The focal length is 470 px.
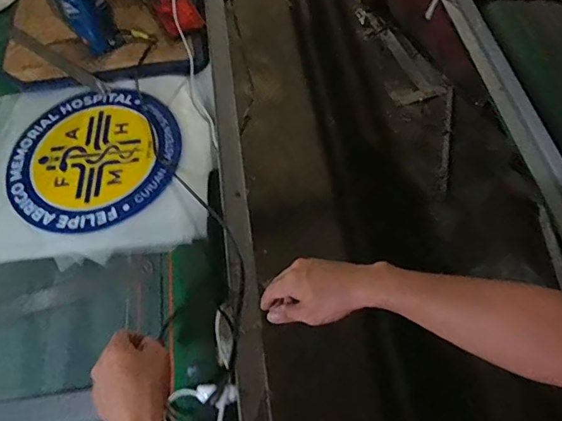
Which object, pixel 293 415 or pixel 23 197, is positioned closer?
pixel 23 197

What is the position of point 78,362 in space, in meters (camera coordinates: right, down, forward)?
(-0.271, 0.201, 0.662)

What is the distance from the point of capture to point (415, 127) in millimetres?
1868

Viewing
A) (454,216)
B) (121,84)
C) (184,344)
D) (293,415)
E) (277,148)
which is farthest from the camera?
(277,148)

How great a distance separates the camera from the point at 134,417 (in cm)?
46.5

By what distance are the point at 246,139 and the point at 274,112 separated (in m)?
0.17

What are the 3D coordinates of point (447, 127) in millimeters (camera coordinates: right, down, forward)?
(667, -337, 1856)

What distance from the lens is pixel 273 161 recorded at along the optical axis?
1829mm

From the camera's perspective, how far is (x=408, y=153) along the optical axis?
5.905 ft

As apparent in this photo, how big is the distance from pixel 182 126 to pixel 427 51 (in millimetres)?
1488

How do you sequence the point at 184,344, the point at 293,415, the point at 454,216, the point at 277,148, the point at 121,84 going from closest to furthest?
the point at 184,344
the point at 121,84
the point at 293,415
the point at 454,216
the point at 277,148

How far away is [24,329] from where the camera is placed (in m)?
0.69

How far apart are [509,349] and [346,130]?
1464 millimetres

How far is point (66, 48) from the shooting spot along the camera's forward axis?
936mm

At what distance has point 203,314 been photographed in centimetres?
69.9

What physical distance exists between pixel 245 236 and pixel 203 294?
0.364 feet

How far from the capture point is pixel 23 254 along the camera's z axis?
0.75 m

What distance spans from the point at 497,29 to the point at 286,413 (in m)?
1.11

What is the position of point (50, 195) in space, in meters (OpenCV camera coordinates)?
(-0.380, -0.027, 0.794)

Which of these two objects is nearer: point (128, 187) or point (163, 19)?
point (128, 187)

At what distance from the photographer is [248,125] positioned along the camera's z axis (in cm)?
187.0

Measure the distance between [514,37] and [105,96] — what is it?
79.0cm

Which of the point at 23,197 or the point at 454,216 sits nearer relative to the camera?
the point at 23,197
